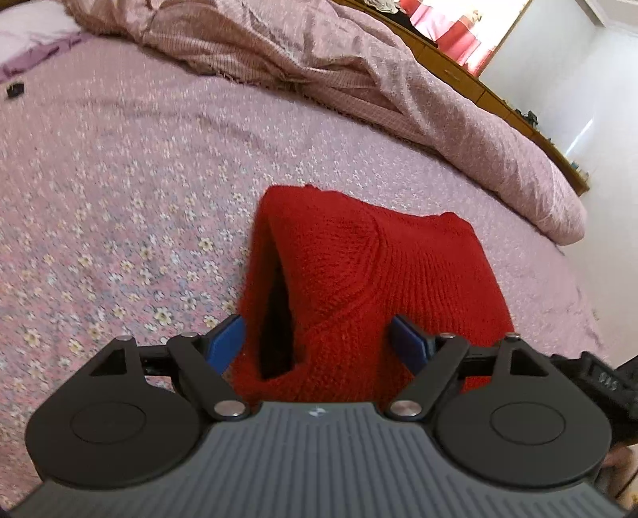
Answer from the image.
### Tell me how far into the scene the point at column 185, row 323 sits, measured from the camera. No need to be exact. Say it as you would aloud.
Seventeen centimetres

### Say the depth of the point at column 118, row 354. No need to be exact. Say it as you would aloud.
Eight centimetres

### how much further is the point at column 540, row 127 than the point at column 357, row 446 from the cam
No need to be exact. Say it as you would aloud.
Two hundred centimetres

### Where along the depth axis is the point at column 323, row 116, counting from the camera? No need to be exact. Say it as you would aloud.
Fifty centimetres

### I need the actual distance from the point at column 517, row 116 to the point at column 445, row 203, not the on-screen one. No need to be exact. Say it as you would aloud.
Two hundred fourteen centimetres

### distance from camera to the point at column 517, row 116? No need to be exact. Say it as you would aloud.
One hundred eighty-two centimetres

